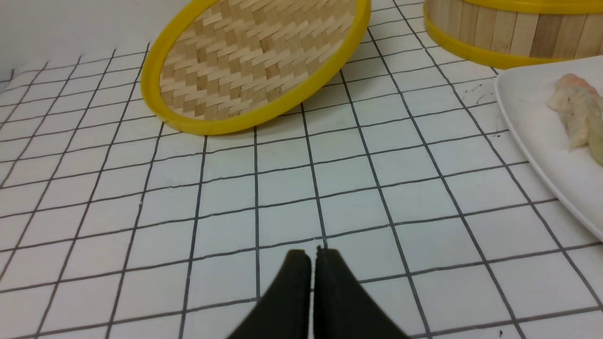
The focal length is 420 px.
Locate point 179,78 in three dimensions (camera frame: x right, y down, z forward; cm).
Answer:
(-13.1, -10.2, 45.1)

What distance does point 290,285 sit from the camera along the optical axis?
93 millimetres

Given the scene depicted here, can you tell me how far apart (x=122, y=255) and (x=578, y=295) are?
0.304 m

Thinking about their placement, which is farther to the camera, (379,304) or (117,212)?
(117,212)

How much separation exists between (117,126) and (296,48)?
0.205 metres

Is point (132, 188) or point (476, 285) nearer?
point (476, 285)

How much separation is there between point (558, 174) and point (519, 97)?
0.091 m

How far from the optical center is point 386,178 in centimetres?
33.1

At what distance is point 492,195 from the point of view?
1.006 feet

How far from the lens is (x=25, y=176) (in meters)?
0.406

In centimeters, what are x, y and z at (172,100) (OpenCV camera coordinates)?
(-13.5, -7.6, 43.9)

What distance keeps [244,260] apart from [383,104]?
198 mm

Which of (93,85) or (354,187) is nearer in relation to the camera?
(354,187)

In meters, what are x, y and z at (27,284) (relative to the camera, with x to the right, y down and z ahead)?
(-0.202, 0.080, 0.312)

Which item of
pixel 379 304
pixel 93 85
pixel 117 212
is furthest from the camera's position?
pixel 93 85

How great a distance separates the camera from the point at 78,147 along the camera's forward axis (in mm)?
431

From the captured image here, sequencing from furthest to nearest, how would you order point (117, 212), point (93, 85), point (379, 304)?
point (93, 85), point (117, 212), point (379, 304)

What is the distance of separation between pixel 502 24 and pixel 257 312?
1.293ft

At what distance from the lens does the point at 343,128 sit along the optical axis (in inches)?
15.01

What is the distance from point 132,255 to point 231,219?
7.7 centimetres

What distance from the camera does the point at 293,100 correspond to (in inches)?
14.75

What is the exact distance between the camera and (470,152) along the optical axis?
33.7 centimetres

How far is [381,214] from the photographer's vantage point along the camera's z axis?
30.7cm
